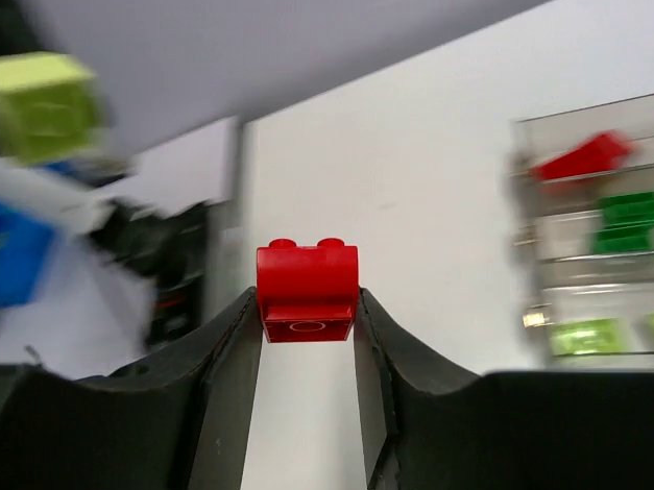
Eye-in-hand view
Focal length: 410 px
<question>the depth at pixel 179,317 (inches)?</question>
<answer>21.2 inches</answer>
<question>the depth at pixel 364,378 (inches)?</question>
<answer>4.1 inches</answer>
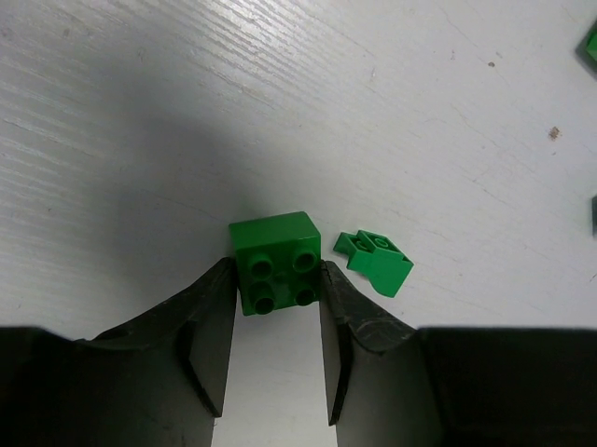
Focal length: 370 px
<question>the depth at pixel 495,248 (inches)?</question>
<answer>7.7 inches</answer>
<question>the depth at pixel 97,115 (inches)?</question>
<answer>4.4 inches</answer>
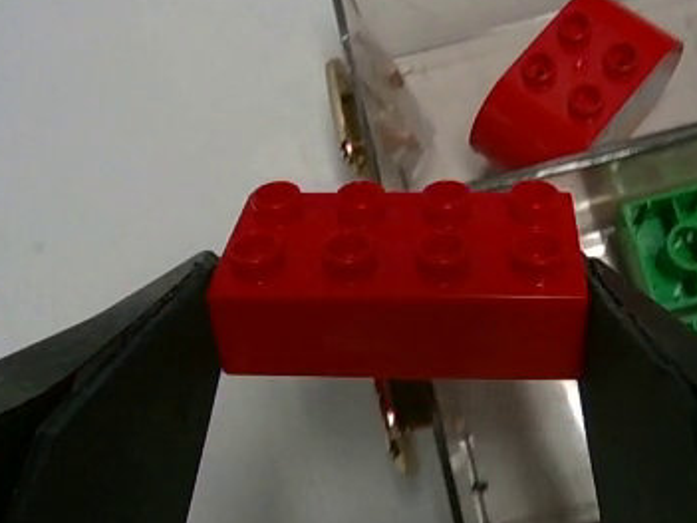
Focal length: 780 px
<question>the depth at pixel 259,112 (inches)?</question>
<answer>10.7 inches</answer>
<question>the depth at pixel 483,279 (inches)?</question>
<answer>5.1 inches</answer>
